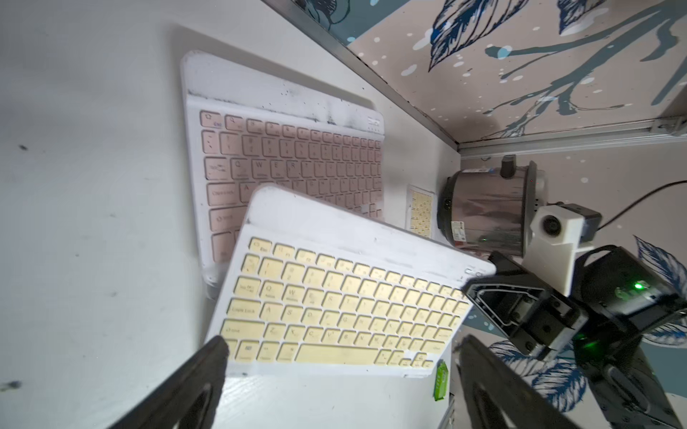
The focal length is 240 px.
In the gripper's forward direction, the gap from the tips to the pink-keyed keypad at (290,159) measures 155 millimeters.
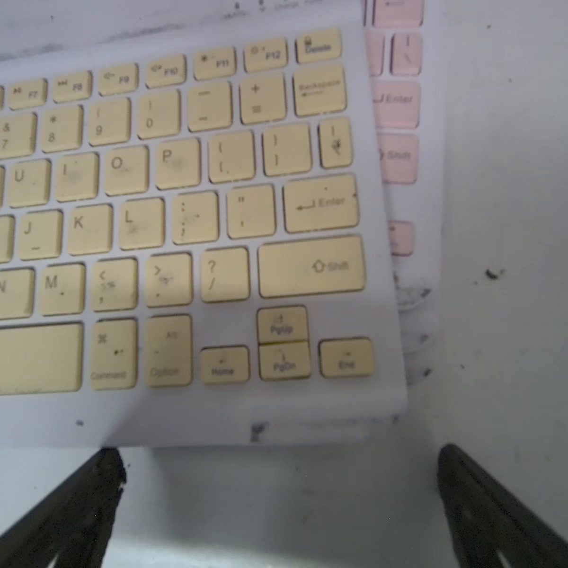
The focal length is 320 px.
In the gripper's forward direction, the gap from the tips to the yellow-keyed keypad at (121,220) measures 38 millimeters.
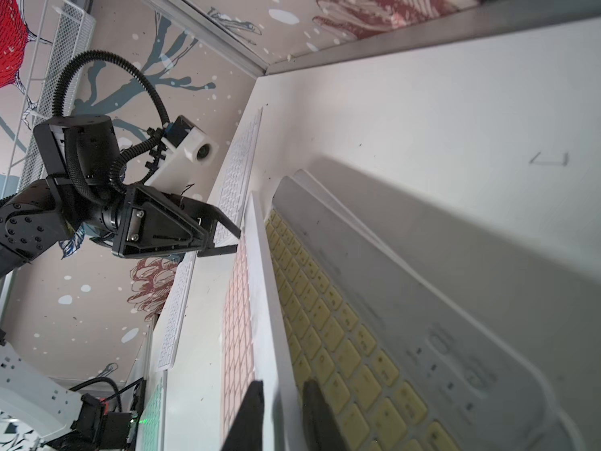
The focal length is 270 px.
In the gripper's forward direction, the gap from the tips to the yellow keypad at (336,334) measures 53 millimeters.
